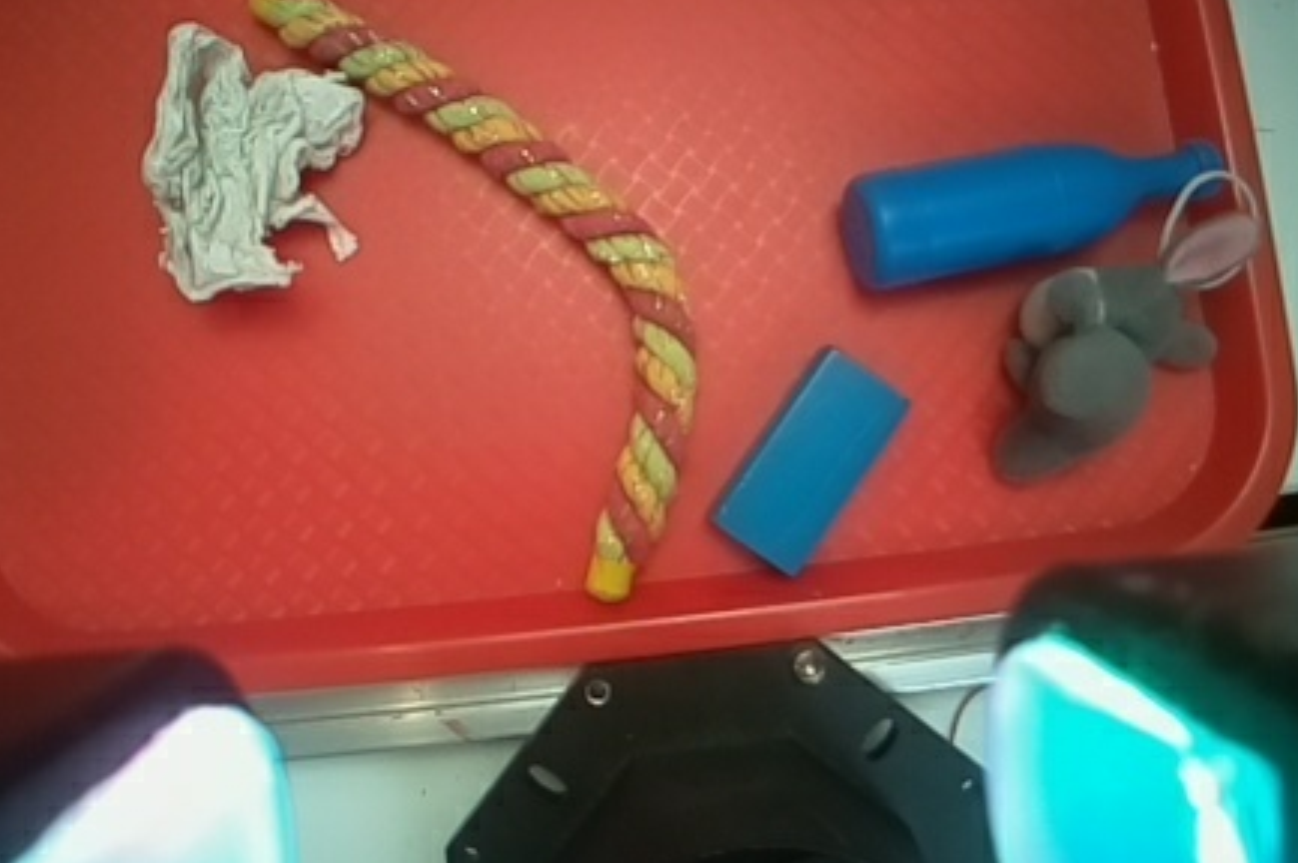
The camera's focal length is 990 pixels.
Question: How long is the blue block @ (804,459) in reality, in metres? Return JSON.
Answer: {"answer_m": 0.061}

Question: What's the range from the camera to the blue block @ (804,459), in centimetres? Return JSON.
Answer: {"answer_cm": 28.1}

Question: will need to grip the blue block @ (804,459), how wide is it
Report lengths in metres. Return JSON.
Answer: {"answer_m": 0.032}

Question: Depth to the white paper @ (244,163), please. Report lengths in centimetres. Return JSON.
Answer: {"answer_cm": 27.5}

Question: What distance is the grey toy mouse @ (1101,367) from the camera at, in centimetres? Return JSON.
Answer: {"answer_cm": 26.7}

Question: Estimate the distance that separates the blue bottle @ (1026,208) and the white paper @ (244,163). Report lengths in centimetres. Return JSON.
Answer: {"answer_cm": 22.0}

